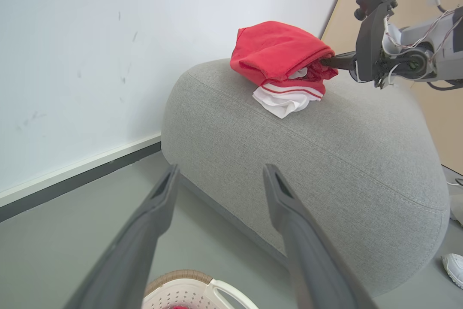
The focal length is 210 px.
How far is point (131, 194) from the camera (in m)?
0.534
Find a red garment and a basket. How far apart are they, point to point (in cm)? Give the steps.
Red garment: pixel (278, 49), depth ≈ 32.2 cm
Basket: pixel (184, 288), depth ≈ 30.6 cm
Offset in the image plane ≈ 39.3 cm
Depth offset = 32.2 - 30.6 = 1.6 cm
Total distance = √(offset in the image plane² + depth offset²) = √(39.3² + 1.6²) = 39.3 cm
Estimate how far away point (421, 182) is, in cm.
28.5
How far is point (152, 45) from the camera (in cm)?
46.8
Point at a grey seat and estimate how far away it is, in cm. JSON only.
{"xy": [350, 148], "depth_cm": 30.9}
